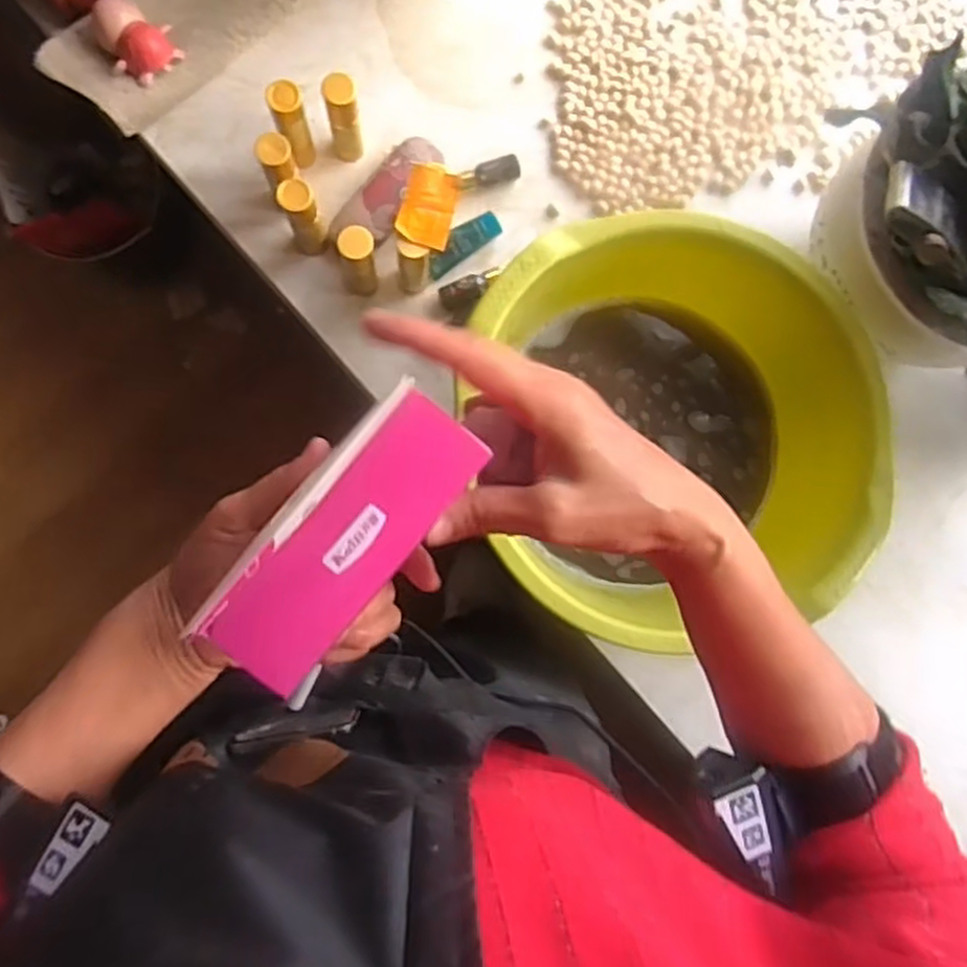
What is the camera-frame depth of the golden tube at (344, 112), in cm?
79.3
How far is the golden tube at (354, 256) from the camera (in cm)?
77.9
